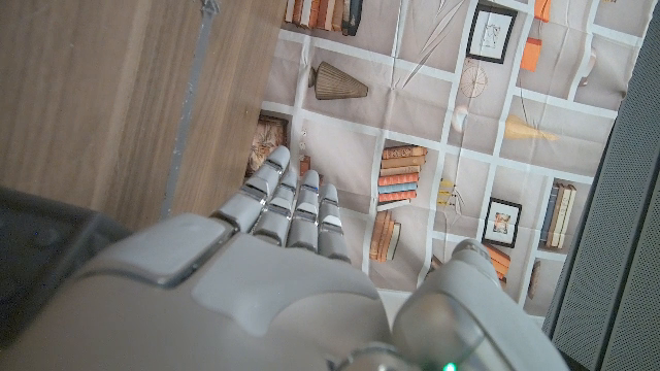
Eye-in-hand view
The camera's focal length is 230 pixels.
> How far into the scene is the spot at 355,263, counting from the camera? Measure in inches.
22.4 inches
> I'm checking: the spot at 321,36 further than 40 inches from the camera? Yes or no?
no
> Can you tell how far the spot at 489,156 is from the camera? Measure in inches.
22.2 inches
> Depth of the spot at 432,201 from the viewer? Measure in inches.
22.3 inches
